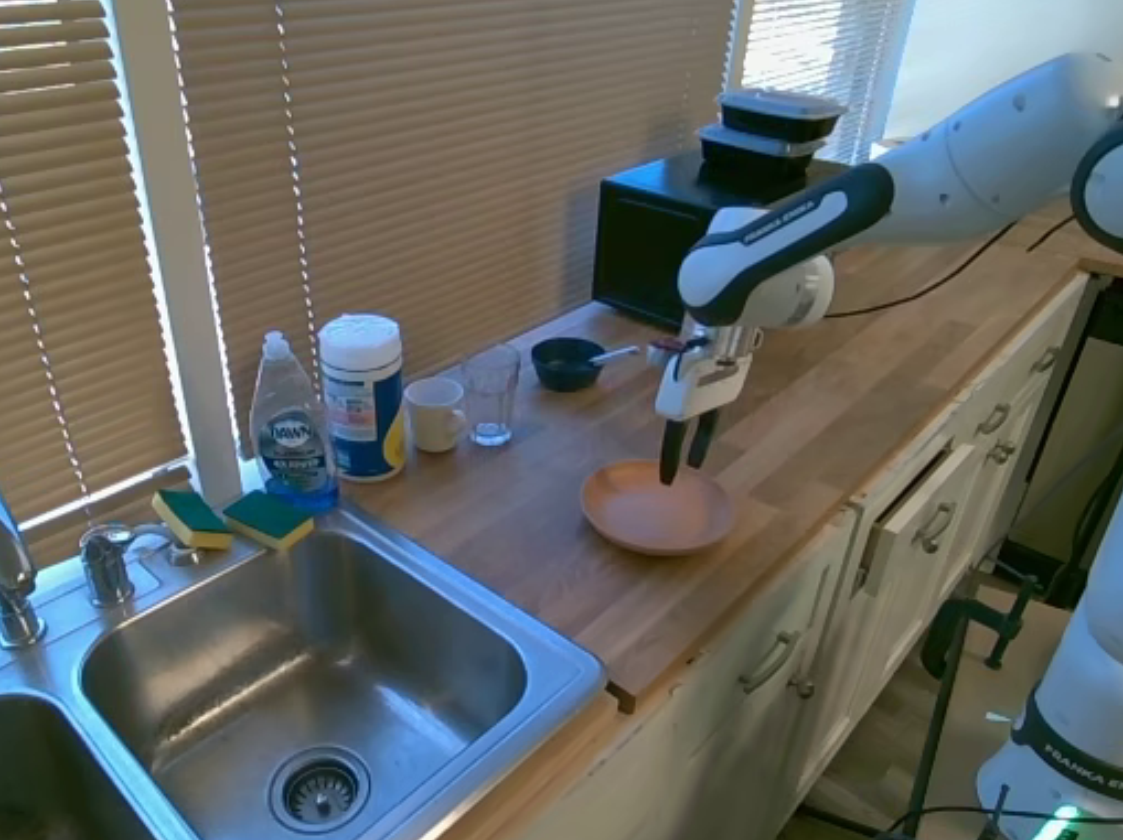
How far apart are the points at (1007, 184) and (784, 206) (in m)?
0.19
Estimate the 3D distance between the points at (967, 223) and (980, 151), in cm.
6.9
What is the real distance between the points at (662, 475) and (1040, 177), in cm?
53.3
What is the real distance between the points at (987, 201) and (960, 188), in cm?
2.3
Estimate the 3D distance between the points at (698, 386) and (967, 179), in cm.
38.6
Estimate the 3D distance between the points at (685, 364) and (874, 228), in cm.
28.1
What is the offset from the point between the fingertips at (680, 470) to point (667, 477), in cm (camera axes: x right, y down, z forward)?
-2.8, 0.6, -3.9
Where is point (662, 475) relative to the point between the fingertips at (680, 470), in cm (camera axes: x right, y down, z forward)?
-3.2, 0.4, -3.6
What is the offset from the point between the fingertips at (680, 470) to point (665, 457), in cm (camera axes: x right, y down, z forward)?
-3.3, -1.9, -4.7
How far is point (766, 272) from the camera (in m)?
0.89
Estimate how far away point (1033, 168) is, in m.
0.71
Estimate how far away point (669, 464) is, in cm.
112.1
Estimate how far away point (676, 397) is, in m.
1.05
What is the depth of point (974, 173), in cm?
74.0
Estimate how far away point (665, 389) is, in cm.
105.6
